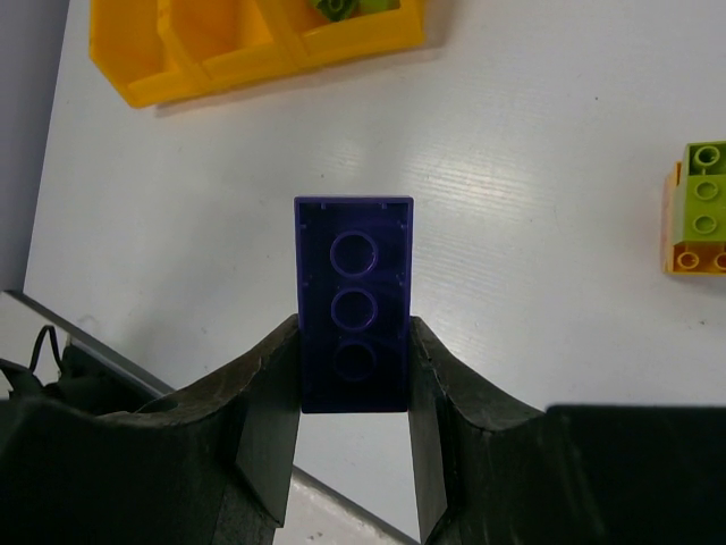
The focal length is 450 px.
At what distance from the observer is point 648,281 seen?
29.8 centimetres

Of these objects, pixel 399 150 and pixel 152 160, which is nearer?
pixel 399 150

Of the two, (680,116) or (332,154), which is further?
(332,154)

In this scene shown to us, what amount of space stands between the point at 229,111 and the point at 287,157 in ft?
0.324

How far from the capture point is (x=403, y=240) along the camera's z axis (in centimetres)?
12.2

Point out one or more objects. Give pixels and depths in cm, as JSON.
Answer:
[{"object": "dark purple brick", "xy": [353, 295], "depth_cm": 12.5}]

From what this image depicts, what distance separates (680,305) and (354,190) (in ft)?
0.871

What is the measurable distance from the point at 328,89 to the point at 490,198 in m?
0.190

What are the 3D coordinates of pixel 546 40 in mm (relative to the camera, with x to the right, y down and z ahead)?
(130, -171, 328)

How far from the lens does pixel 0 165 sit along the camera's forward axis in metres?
0.644

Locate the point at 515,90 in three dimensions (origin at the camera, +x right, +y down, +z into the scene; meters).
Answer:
(0.110, -0.138, 0.339)

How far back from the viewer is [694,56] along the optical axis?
0.286 meters

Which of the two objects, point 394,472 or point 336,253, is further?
point 394,472

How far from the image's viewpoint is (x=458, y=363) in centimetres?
10.1

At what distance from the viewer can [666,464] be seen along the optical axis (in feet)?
0.102

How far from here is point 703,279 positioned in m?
0.284

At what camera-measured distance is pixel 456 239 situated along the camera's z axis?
1.184 ft

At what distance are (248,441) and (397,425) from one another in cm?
32.6
